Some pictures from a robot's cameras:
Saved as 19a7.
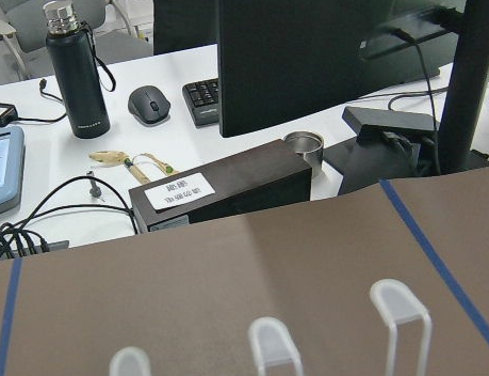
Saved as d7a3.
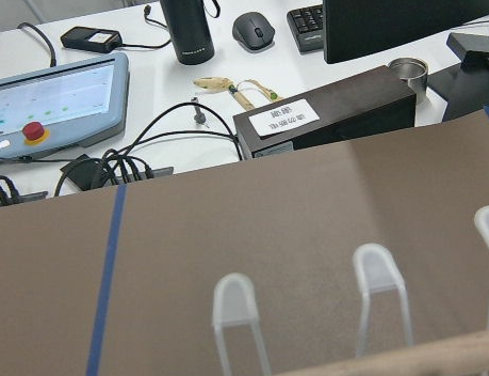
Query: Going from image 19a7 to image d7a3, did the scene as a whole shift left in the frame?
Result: no
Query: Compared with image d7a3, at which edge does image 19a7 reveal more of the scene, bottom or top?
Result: top
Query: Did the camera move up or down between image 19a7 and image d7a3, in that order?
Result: down
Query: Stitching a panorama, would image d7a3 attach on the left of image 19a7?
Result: yes
